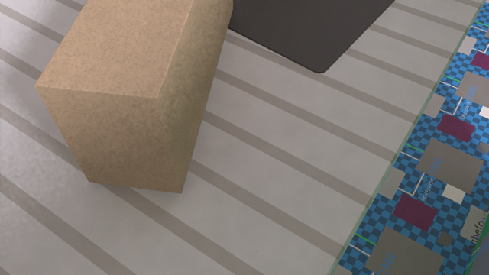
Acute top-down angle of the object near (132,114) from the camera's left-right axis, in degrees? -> Approx. 81 degrees
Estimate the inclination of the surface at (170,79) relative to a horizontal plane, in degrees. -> Approx. 90 degrees
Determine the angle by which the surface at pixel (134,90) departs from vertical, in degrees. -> Approx. 89 degrees
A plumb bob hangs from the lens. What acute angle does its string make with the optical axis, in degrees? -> Approx. 38 degrees
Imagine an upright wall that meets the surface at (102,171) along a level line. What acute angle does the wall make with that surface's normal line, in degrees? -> Approx. 90 degrees
